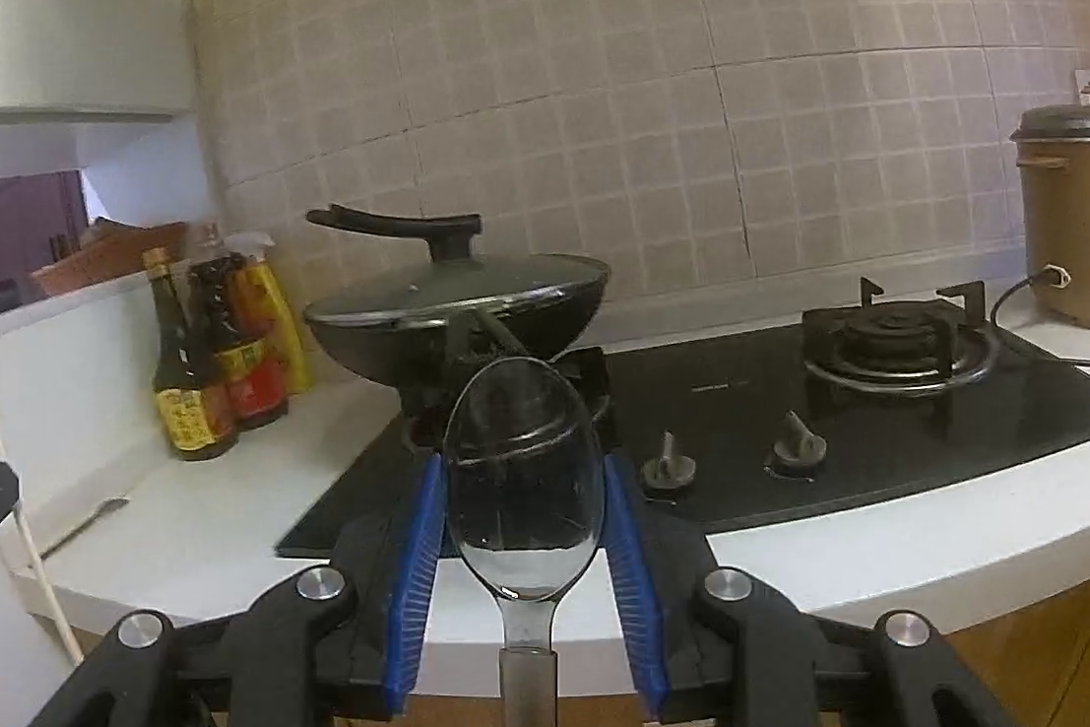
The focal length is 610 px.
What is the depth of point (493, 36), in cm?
78.4
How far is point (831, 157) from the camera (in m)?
0.746
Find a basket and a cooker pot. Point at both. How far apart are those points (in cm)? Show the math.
Basket: pixel (114, 255), depth ≈ 73.9 cm
Cooker pot: pixel (382, 326), depth ≈ 47.6 cm
Difference across the image ≈ 49.8 cm
Depth difference = 73.9 − 47.6 = 26.3 cm
Distance = √(difference across the image² + depth difference²) = √(49.8² + 26.3²) = 56.3 cm
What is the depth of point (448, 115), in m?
0.825
